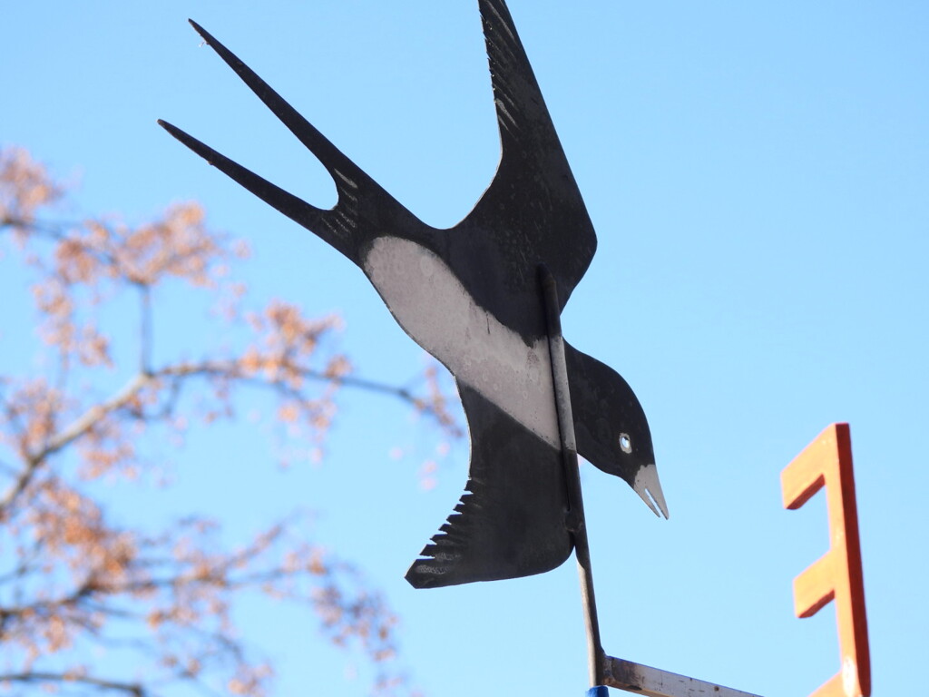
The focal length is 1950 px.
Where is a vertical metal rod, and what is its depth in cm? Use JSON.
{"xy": [572, 476], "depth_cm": 165.9}
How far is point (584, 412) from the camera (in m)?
1.75
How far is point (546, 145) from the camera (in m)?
1.79
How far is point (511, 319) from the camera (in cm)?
167.4
